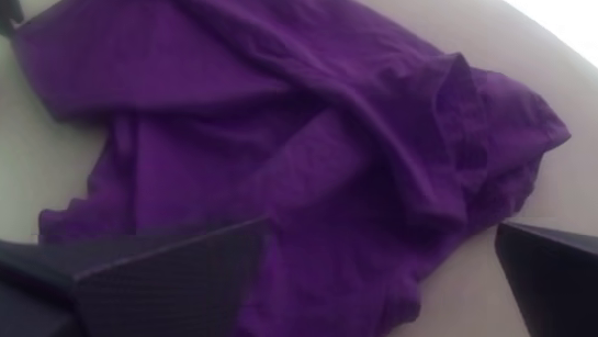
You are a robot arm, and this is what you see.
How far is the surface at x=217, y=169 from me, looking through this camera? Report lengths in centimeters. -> About 29.8 centimetres
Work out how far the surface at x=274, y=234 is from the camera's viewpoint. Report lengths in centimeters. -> About 24.1 centimetres
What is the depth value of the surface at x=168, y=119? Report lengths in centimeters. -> About 29.9 centimetres
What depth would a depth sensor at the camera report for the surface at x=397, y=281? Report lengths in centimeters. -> About 24.1 centimetres
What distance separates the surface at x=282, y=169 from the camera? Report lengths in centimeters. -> About 25.7 centimetres
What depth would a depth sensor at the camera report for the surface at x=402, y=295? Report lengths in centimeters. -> About 23.5 centimetres
